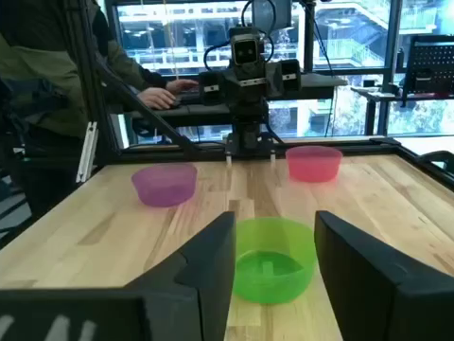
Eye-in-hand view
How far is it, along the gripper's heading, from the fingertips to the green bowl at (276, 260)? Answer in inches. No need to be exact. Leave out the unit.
9
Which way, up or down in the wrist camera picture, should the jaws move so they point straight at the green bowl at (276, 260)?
down
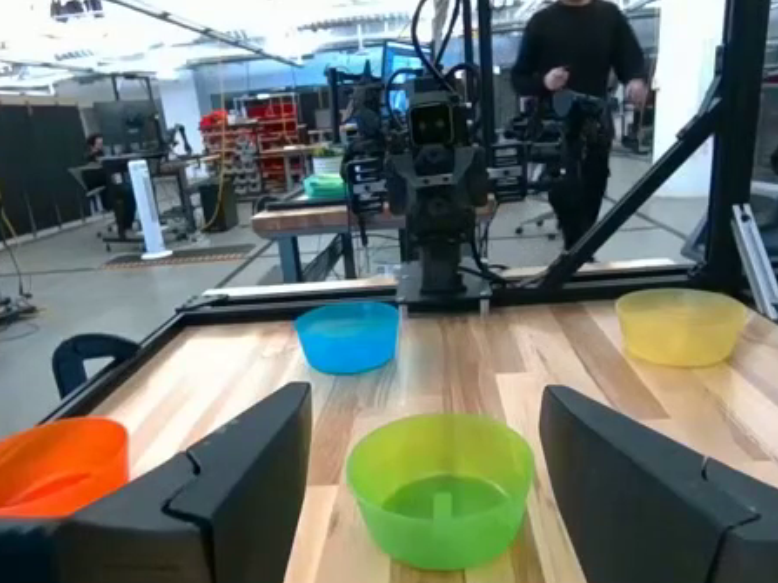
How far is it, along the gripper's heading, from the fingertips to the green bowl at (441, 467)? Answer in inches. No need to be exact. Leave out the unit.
10
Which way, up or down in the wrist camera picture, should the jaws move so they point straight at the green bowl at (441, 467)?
down
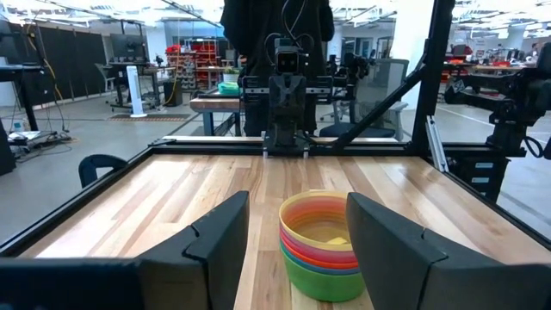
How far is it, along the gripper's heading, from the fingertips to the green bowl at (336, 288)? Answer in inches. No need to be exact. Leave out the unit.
5
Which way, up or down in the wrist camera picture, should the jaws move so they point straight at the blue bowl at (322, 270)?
down
